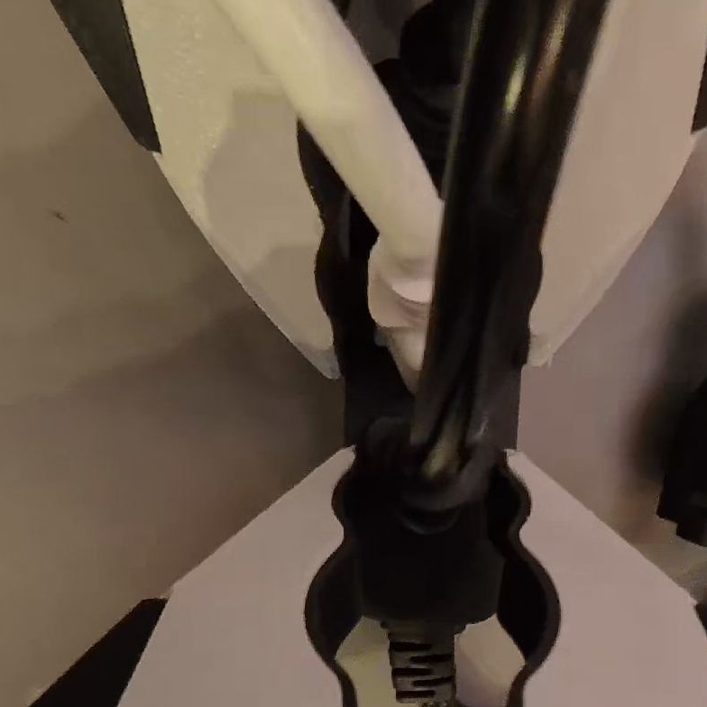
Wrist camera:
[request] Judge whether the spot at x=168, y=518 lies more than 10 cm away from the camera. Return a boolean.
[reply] true
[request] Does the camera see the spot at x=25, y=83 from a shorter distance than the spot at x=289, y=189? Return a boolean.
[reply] false
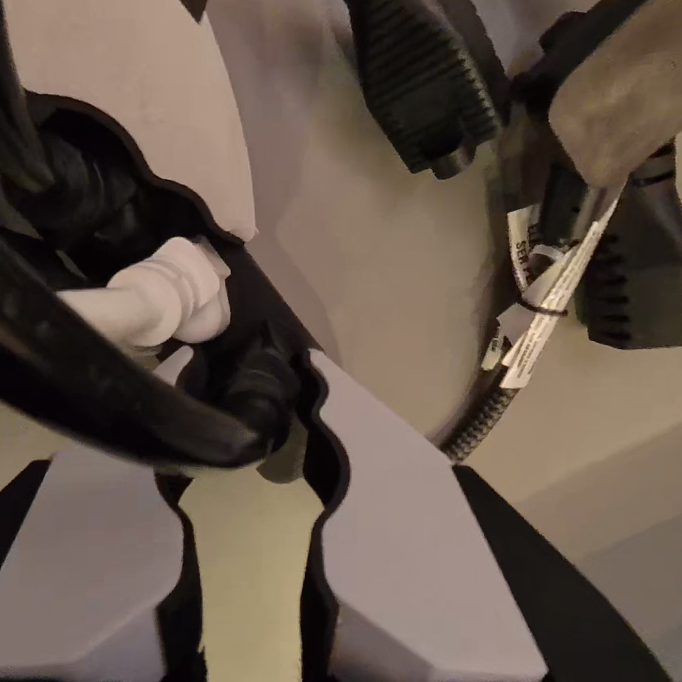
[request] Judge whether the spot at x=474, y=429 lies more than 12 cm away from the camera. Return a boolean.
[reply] true
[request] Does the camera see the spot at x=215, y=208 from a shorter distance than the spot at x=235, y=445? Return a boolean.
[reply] false
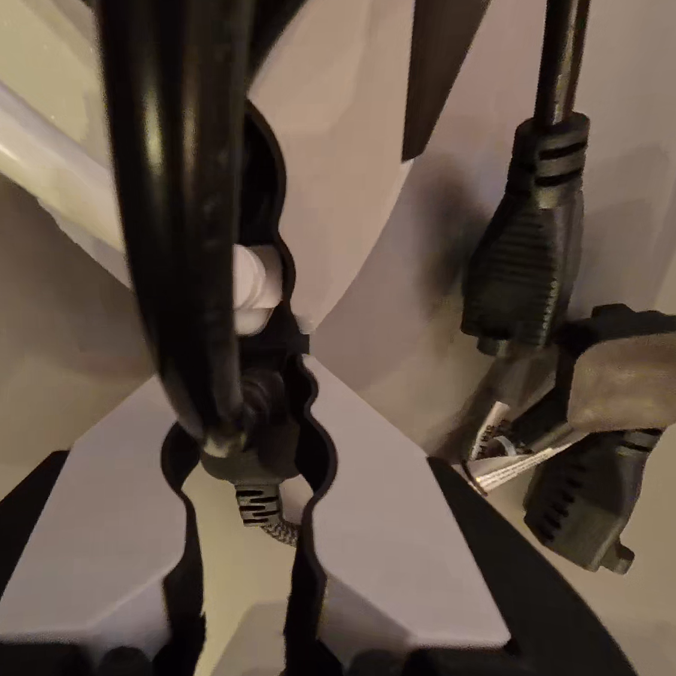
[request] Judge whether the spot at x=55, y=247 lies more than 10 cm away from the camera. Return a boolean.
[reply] true
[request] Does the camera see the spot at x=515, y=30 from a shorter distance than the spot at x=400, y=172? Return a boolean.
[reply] false
